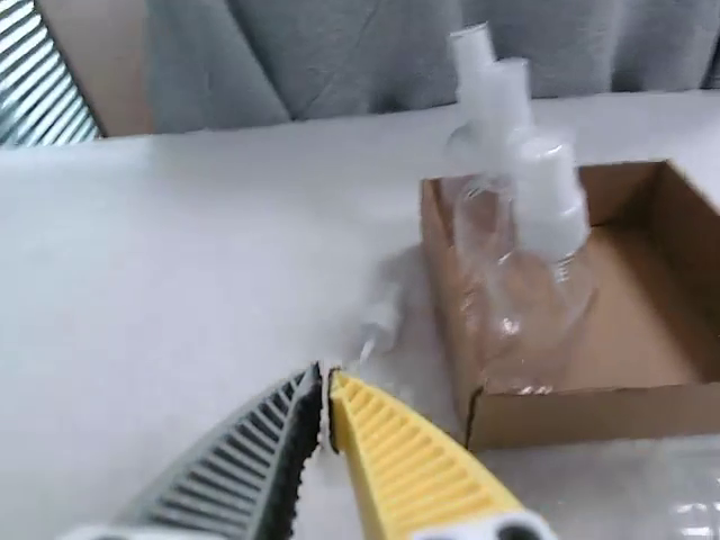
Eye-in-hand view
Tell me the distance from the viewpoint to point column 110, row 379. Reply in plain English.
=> The distance between the lens and point column 110, row 379 is 28.2cm.
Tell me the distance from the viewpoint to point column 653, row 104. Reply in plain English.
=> The distance between the lens and point column 653, row 104 is 52.3cm.
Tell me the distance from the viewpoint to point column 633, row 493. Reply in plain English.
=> The distance between the lens and point column 633, row 493 is 21.3cm.
